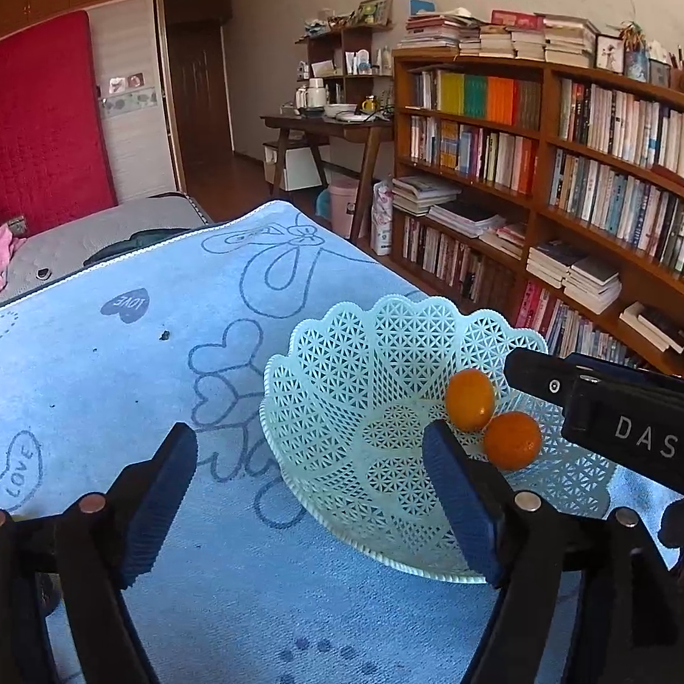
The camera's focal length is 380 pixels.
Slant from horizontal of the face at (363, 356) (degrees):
46 degrees
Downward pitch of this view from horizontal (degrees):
41 degrees
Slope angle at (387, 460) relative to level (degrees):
4 degrees
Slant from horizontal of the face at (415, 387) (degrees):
25 degrees
